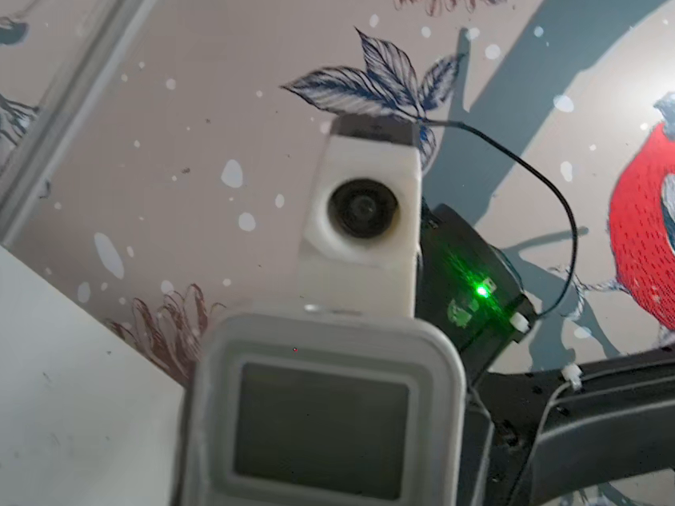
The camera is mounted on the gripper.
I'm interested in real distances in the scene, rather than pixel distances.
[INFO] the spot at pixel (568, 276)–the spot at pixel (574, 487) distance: 43.8 centimeters.
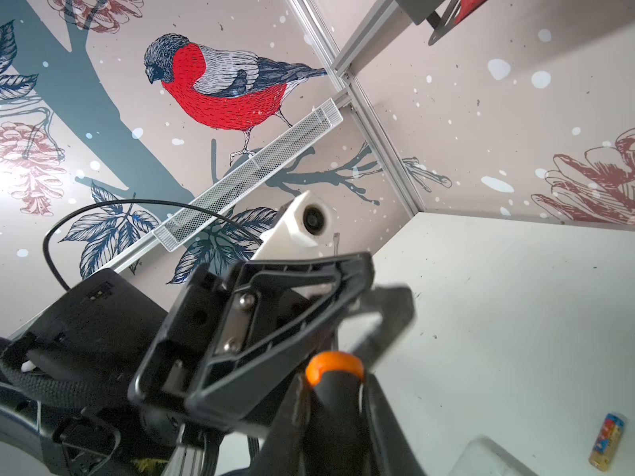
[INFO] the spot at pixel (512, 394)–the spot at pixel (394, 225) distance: 54.7 centimeters.
